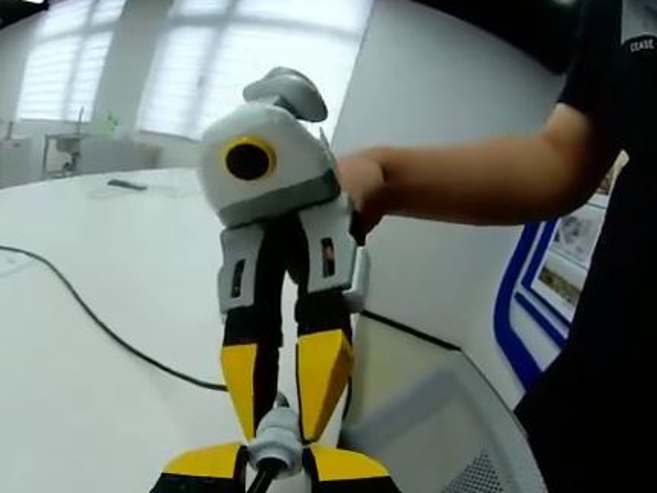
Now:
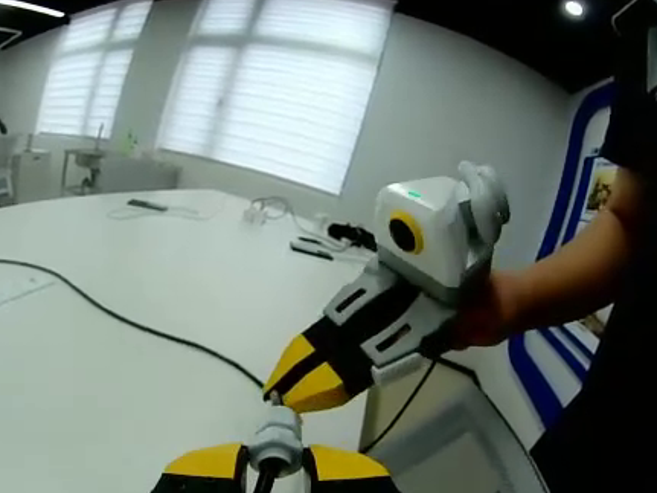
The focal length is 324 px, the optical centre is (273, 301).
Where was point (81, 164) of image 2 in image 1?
[62, 148]
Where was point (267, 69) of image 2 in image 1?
[248, 48]
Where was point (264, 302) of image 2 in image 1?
hidden
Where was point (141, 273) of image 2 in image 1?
[119, 250]
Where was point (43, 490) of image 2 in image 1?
[22, 469]
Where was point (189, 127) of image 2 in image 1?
[169, 107]
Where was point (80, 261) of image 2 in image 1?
[58, 241]
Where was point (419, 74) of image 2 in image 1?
[403, 51]
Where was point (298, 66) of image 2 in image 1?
[279, 44]
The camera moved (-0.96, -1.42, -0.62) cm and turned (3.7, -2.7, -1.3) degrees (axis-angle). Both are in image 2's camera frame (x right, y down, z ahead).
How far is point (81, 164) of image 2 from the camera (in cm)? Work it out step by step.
In image 1: (62, 148)
Lens distortion: too large to triangulate
Estimated depth ≈ 254.9 cm
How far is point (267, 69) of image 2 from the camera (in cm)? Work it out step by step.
In image 1: (248, 48)
Lens distortion: too large to triangulate
Estimated depth ≈ 217.7 cm
